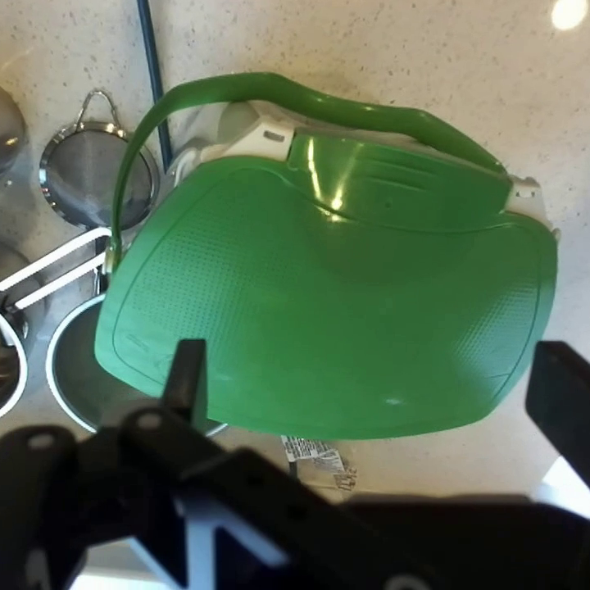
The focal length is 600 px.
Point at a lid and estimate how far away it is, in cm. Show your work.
Location: (330, 304)
Edge pixels: (110, 289), (554, 278)
Size in the image = √((554 - 110)² + (289 - 278)²) = 444 px
Actual size ≈ 24.5 cm
Depth = focal length · actual size / size in the image = 600 · 24.5 / 444 = 33.1 cm
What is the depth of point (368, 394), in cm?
36.7
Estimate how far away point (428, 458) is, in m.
0.755
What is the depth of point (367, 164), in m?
0.286
